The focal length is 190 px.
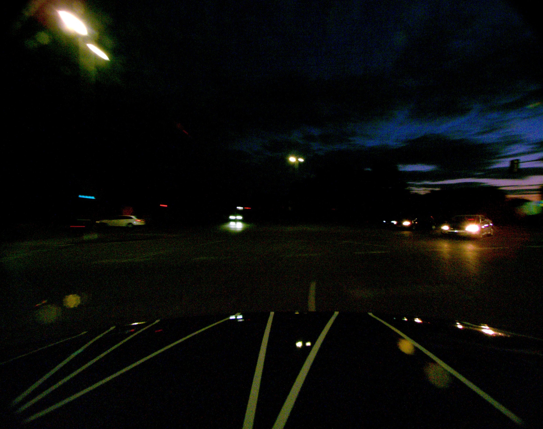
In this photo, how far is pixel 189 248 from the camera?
30.6ft

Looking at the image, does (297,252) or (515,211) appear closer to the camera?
(297,252)

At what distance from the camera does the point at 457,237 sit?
12.9 meters

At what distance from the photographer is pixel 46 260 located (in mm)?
6802

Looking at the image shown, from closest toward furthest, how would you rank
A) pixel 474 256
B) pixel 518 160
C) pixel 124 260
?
1. pixel 124 260
2. pixel 474 256
3. pixel 518 160

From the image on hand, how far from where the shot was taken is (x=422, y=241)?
1127 centimetres

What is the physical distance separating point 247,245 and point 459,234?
43.8ft

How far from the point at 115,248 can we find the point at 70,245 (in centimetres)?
277

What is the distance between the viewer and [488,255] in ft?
24.8

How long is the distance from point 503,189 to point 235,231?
59.9m

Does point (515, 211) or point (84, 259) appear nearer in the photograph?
point (84, 259)

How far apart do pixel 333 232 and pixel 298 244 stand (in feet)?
24.9

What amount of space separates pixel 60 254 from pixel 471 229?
21.5m

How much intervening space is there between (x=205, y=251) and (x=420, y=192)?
181 feet

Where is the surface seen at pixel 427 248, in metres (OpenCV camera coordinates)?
(7.42, 1.52, 9.10)

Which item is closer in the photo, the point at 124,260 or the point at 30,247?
the point at 124,260

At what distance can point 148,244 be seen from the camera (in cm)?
1042

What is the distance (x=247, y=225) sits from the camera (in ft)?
90.4

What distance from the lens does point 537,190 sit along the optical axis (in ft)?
138

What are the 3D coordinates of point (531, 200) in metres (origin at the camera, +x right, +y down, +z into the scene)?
(58.53, -3.75, 43.15)

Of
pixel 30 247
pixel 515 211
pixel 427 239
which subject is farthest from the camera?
pixel 515 211

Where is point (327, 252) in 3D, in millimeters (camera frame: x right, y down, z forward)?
(2412, 1551, 8361)

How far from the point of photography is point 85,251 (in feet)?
28.4
